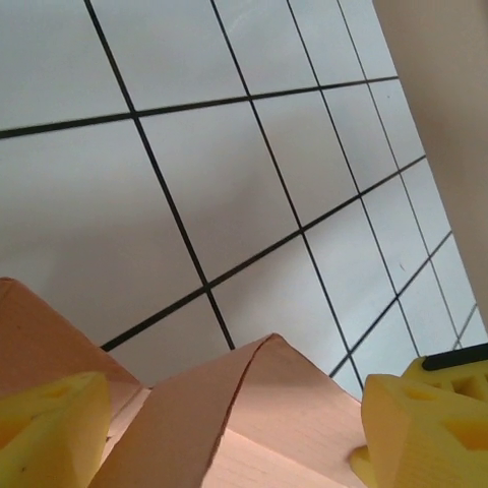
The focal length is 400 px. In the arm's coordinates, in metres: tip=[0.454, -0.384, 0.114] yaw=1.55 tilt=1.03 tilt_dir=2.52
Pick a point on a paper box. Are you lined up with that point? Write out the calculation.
Paper box: pixel (283, 408)
Spot straight below the gripper: (67, 386)
Offset right in the picture ≈ 0.027 m
Offset up in the picture ≈ -0.005 m
Picture right, in the arm's axes = (cos(yaw), sin(yaw)) = (cos(1.55), sin(1.55)) = (0.021, 1.000)
Picture up, in the arm's axes = (-sin(yaw), cos(yaw)) = (-1.000, 0.021)
Move = offset right × picture right + offset up × picture up = 0.027 × (0.021, 1.000) + (-0.005) × (-1.000, 0.021) = (0.006, 0.027) m
New position = tip + move = (0.454, -0.384) + (0.006, 0.027) = (0.460, -0.357) m
Length of the move = √(0.006² + 0.027²) = 0.028 m
Lined up (within 0.02 m)? 0.028 ≥ 0.02, so no
